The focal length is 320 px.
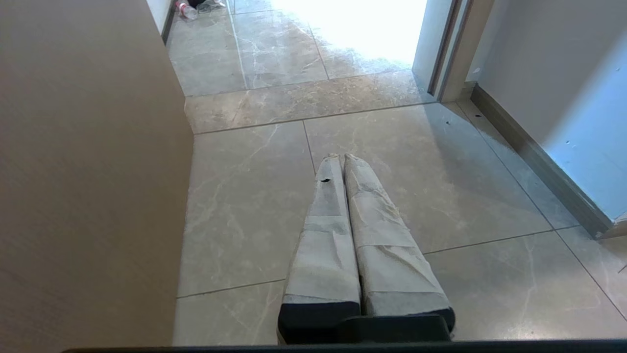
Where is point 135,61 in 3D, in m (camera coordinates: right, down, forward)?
(-0.422, -0.289, 0.754)

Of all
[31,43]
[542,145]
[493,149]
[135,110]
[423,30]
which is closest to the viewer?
[31,43]

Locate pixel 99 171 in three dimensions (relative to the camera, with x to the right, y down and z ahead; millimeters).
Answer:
(-357, -18, 529)

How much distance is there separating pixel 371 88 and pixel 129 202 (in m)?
1.027

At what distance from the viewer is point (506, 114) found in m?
1.089

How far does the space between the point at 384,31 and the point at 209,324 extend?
1587 mm

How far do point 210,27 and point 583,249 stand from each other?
74.74 inches

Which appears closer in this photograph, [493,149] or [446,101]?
[493,149]

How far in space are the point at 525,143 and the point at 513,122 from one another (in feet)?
0.295

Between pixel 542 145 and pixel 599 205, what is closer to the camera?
pixel 599 205

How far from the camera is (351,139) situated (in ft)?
3.697

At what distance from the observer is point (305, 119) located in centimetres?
120.5

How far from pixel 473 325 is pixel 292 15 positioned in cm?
177.6

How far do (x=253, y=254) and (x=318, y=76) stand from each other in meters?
0.883

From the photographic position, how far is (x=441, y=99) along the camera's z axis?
1244 mm

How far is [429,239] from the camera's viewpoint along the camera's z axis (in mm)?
858

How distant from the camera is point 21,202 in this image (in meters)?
0.365

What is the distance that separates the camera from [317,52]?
5.063 feet

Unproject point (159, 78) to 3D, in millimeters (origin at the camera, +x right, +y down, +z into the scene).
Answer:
(-438, -296, 907)

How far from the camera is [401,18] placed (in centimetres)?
177.5

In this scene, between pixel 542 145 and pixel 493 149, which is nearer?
pixel 542 145

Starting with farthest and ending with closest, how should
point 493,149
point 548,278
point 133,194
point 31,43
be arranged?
point 493,149 > point 548,278 > point 133,194 > point 31,43

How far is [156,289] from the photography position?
666mm
